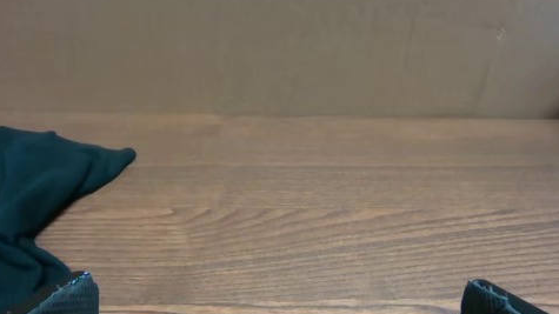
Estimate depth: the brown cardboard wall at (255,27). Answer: 21.7 inches
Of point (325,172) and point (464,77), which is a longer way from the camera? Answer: point (464,77)
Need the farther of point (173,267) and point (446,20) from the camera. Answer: point (446,20)
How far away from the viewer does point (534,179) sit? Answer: 18.9 inches
